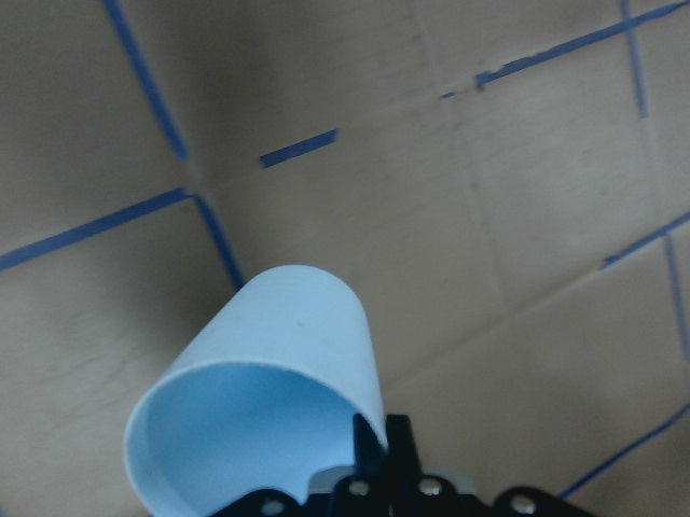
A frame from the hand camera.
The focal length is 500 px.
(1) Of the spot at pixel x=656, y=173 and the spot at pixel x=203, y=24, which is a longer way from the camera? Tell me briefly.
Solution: The spot at pixel x=656, y=173 is further away.
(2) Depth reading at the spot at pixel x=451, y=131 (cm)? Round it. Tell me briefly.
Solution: It's roughly 47 cm from the lens.
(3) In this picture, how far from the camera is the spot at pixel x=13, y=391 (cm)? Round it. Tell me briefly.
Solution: Around 36 cm.
